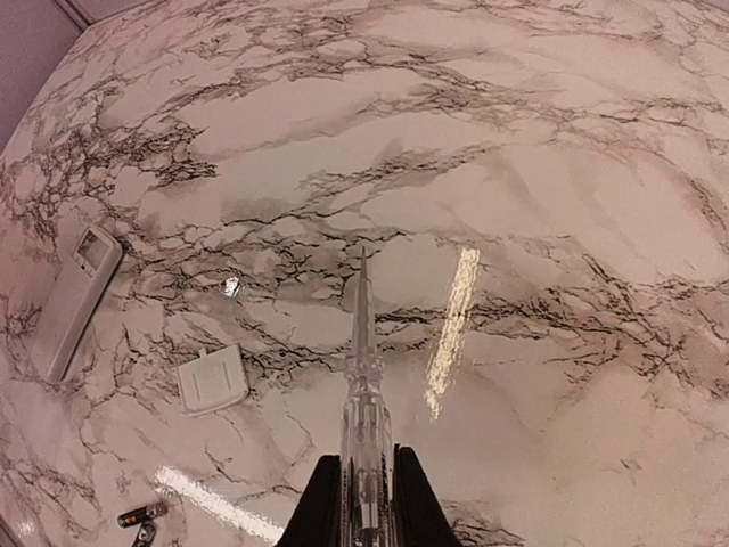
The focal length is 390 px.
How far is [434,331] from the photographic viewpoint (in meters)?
0.201

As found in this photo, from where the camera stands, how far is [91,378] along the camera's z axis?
0.810ft

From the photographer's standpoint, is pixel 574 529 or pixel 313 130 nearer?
pixel 574 529

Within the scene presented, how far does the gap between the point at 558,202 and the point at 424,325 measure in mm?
107

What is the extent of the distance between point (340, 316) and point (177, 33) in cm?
42.0

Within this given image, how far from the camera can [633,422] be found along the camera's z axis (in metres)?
0.157

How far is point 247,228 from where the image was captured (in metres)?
0.252

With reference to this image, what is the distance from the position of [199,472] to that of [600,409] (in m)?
0.228

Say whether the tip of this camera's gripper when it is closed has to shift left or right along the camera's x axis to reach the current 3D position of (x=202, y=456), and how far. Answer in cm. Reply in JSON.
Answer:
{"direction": "left", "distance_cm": 9.5}

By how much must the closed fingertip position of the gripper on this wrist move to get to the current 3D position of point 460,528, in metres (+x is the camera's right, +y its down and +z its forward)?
(0.050, 0.077, 0.068)

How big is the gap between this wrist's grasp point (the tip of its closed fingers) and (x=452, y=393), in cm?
10.5

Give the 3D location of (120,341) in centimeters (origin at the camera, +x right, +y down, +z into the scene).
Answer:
(-17.3, 5.2, 25.0)

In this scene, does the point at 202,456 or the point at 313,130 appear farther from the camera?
the point at 313,130

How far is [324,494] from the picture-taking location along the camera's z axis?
0.071 meters

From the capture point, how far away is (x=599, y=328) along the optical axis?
0.583 feet

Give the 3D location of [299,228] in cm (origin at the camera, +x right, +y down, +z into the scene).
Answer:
(-3.5, -2.6, 24.2)

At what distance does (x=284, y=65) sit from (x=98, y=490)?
373 millimetres

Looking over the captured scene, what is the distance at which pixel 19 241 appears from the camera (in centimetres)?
34.0

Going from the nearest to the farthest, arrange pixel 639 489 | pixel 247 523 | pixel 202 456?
pixel 639 489 → pixel 247 523 → pixel 202 456

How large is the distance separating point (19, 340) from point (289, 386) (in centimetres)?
30.8

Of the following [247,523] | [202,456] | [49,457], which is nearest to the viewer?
[247,523]

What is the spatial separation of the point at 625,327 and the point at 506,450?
91mm

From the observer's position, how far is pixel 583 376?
0.566 ft

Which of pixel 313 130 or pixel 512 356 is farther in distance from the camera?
pixel 313 130

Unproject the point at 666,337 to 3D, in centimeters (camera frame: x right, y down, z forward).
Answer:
(16.9, 3.6, 16.5)

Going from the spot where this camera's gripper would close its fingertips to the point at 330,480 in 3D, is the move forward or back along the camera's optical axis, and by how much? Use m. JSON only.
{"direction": "back", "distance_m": 0.018}

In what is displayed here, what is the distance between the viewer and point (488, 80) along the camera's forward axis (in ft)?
0.814
